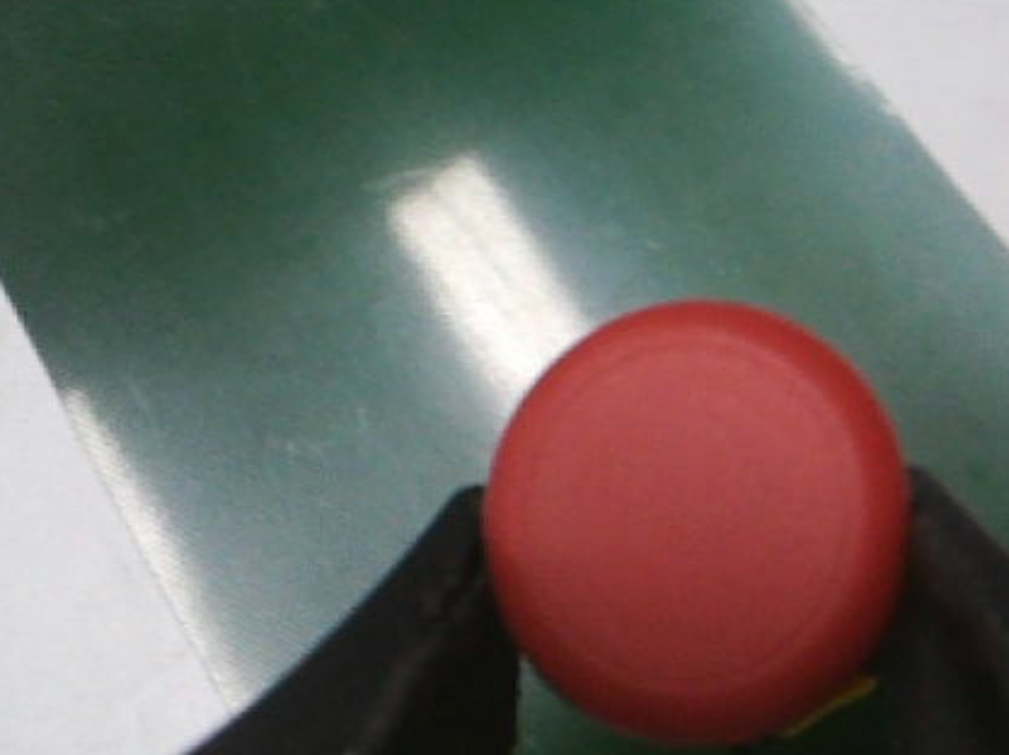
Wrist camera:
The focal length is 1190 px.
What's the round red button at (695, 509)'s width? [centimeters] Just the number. 3.5
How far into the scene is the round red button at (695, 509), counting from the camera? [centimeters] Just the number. 10.4
